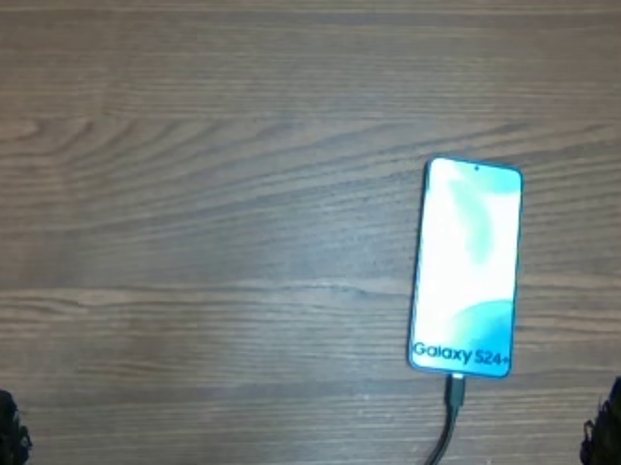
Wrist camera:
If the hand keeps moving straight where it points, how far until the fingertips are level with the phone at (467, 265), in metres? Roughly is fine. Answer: 0.31 metres
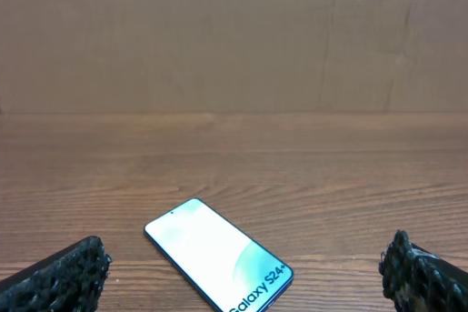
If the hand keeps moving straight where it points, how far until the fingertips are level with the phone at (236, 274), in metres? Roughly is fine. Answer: 0.12 metres
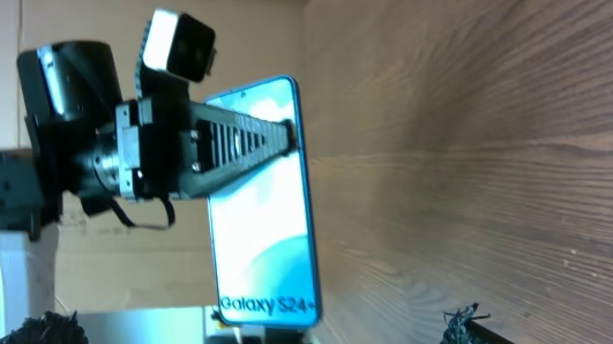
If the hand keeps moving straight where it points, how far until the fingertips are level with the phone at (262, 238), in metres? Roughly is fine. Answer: 0.14 metres
